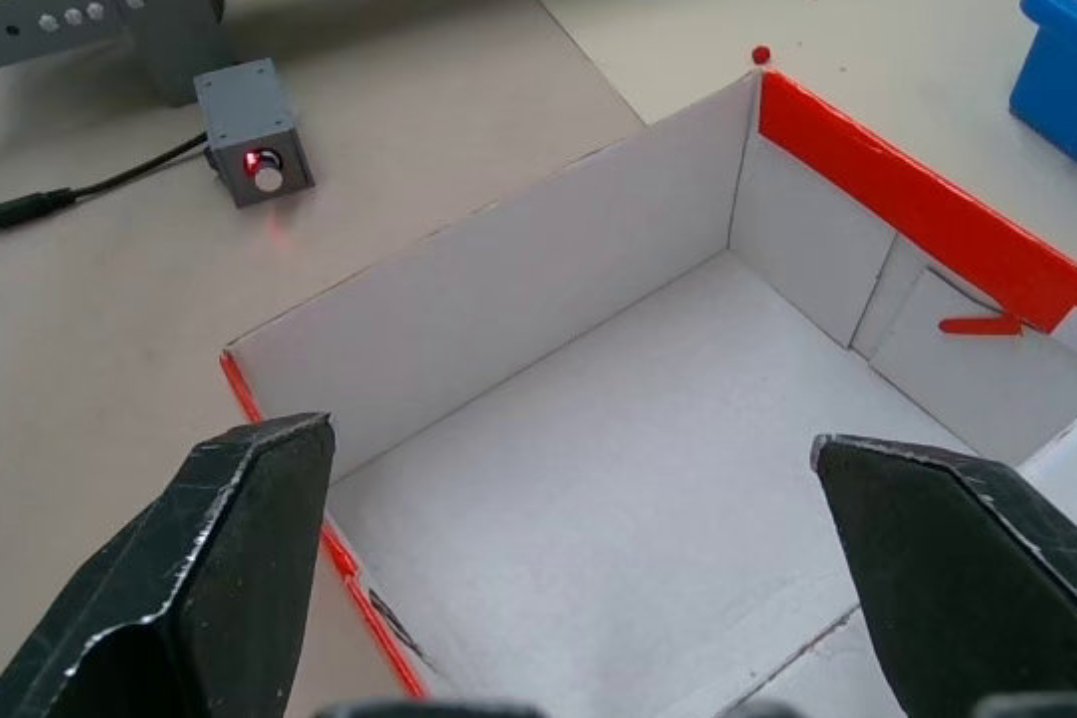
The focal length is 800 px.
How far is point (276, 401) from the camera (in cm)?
23.1
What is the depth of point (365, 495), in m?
0.28
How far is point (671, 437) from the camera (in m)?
0.28
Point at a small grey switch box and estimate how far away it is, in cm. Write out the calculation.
Pixel: (254, 140)
Edge pixels: (208, 145), (294, 118)
Apparent size = sqrt((294 - 208)**2 + (145 - 118)**2) = 90 px
Real size ~ 3.8 cm
Depth = focal length * real size / apparent size = 800 * 3.8 / 90 = 33.8 cm
